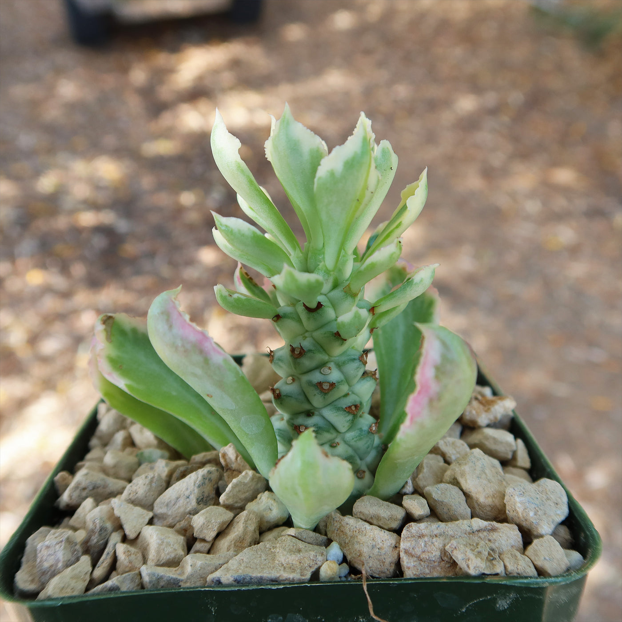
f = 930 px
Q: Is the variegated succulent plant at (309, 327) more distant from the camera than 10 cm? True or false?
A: True.
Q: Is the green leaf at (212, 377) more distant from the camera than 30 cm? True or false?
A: False.
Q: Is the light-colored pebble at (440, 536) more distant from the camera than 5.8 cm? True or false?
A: True.
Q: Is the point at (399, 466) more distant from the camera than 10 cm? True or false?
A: True.
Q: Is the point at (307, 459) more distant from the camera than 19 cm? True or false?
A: False.
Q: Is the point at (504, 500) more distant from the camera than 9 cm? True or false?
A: True.
